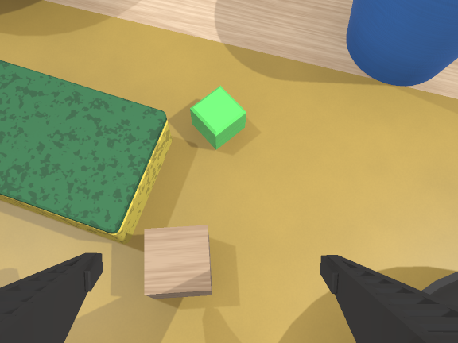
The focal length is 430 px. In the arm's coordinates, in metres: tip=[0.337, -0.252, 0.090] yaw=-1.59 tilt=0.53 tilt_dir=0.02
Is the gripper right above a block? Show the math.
Block: pixel (177, 262)
Where the gripper would land: (214, 285)
Error right in the image ≈ -0.016 m
Error up in the image ≈ 0.007 m
Image right, in the arm's axes = (cos(yaw), sin(yaw)) = (cos(-1.59), sin(-1.59)) = (-0.019, -1.000)
Image up, in the arm's axes = (-sin(yaw), cos(yaw)) = (1.000, -0.019)
Move = error right * image right + error up * image up = -0.016 * (-0.019, -1.000) + 0.007 * (1.000, -0.019) = (0.007, 0.016) m
Target = tip + move = (0.337, -0.252) + (0.007, 0.016) = (0.344, -0.236) m
Length of the move = sqrt(0.007^2 + 0.016^2) = 0.017 m
Lined up (within 0.02 m)? 0.017 < 0.02, so yes
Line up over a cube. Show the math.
Cube: pixel (218, 117)
Where the gripper would land: (214, 285)
Error right in the image ≈ 0.001 m
Error up in the image ≈ 0.084 m
Image right, in the arm's axes = (cos(yaw), sin(yaw)) = (cos(-1.59), sin(-1.59)) = (-0.019, -1.000)
Image up, in the arm's axes = (-sin(yaw), cos(yaw)) = (1.000, -0.019)
Move = error right * image right + error up * image up = 0.001 * (-0.019, -1.000) + 0.084 * (1.000, -0.019) = (0.084, -0.003) m
Target = tip + move = (0.337, -0.252) + (0.084, -0.003) = (0.421, -0.255) m
Length of the move = sqrt(0.084^2 + (-0.003)^2) = 0.084 m
Lined up already (within 0.02 m)? 0.084 >= 0.02, so no
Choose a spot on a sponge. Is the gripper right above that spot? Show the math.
Sponge: pixel (62, 148)
Where the gripper would land: (214, 285)
Error right in the image ≈ -0.075 m
Error up in the image ≈ 0.061 m
Image right, in the arm's axes = (cos(yaw), sin(yaw)) = (cos(-1.59), sin(-1.59)) = (-0.019, -1.000)
Image up, in the arm's axes = (-sin(yaw), cos(yaw)) = (1.000, -0.019)
Move = error right * image right + error up * image up = -0.075 * (-0.019, -1.000) + 0.061 * (1.000, -0.019) = (0.062, 0.074) m
Target = tip + move = (0.337, -0.252) + (0.062, 0.074) = (0.399, -0.178) m
Length of the move = sqrt(0.062^2 + 0.074^2) = 0.097 m
Lined up (within 0.02 m)? 0.097 >= 0.02, so no
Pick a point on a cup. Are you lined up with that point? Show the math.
Cup: pixel (409, 25)
Where the gripper would land: (214, 285)
Error right in the image ≈ 0.091 m
Error up in the image ≈ 0.114 m
Image right, in the arm's axes = (cos(yaw), sin(yaw)) = (cos(-1.59), sin(-1.59)) = (-0.019, -1.000)
Image up, in the arm's axes = (-sin(yaw), cos(yaw)) = (1.000, -0.019)
Move = error right * image right + error up * image up = 0.091 * (-0.019, -1.000) + 0.114 * (1.000, -0.019) = (0.112, -0.093) m
Target = tip + move = (0.337, -0.252) + (0.112, -0.093) = (0.449, -0.345) m
Length of the move = sqrt(0.112^2 + (-0.093)^2) = 0.146 m
Lined up (within 0.02 m)? 0.146 >= 0.02, so no
